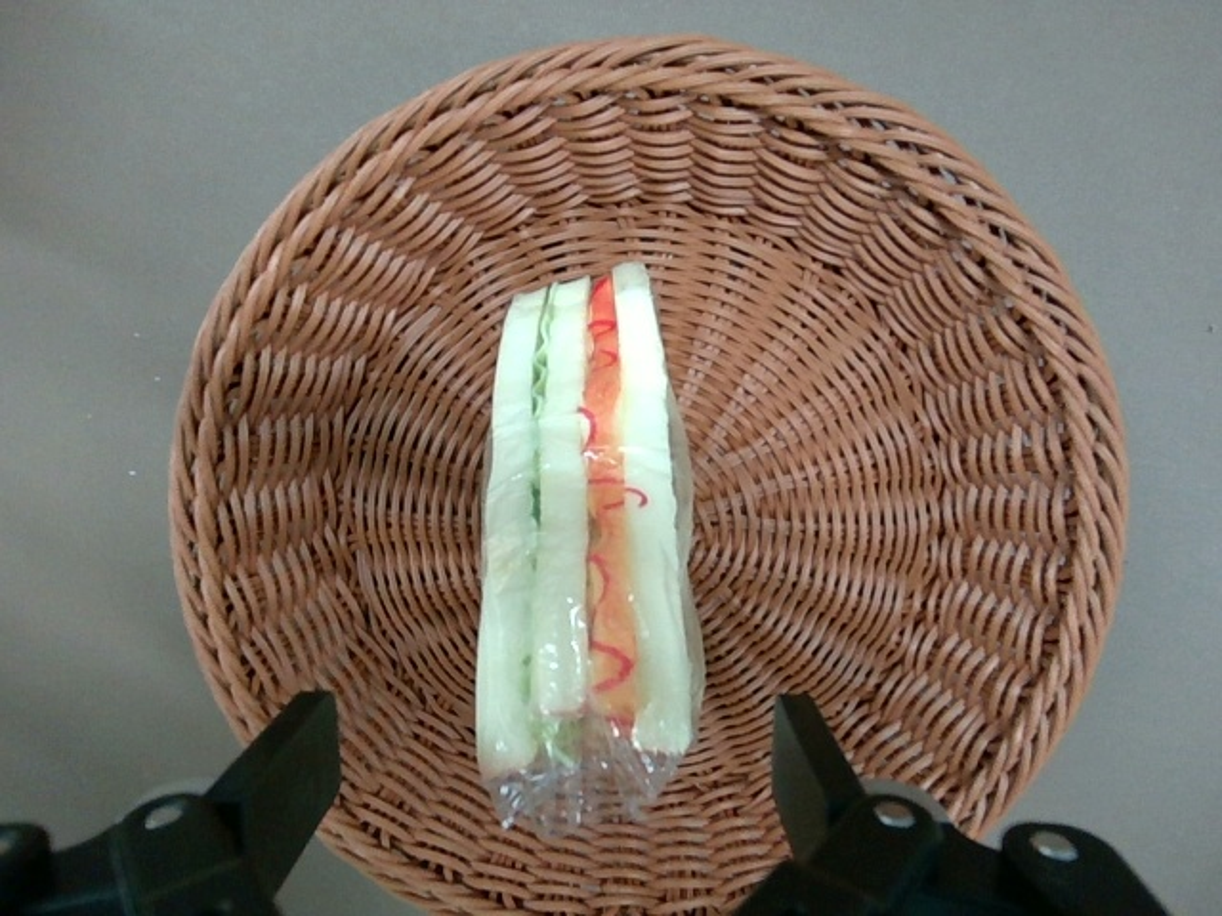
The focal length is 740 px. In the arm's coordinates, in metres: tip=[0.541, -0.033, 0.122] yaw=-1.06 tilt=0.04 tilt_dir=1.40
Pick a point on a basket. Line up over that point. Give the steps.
Basket: at (892, 380)
Going straight down, the gripper lands at: (561, 704)
Offset right in the picture ≈ 0.106 m
Offset up in the picture ≈ 0.067 m
Picture right, in the arm's axes = (cos(yaw), sin(yaw)) = (cos(-1.06), sin(-1.06)) = (0.489, -0.872)
Picture up, in the arm's axes = (-sin(yaw), cos(yaw)) = (0.872, 0.489)
Move = offset right × picture right + offset up × picture up = 0.106 × (0.489, -0.872) + 0.067 × (0.872, 0.489) = (0.110, -0.060) m
Target = tip + move = (0.541, -0.033) + (0.110, -0.060) = (0.651, -0.093) m
Distance to move = √(0.110² + (-0.060)²) = 0.125 m
Already lined up (within 0.02 m)? 0.125 ≥ 0.02, so no
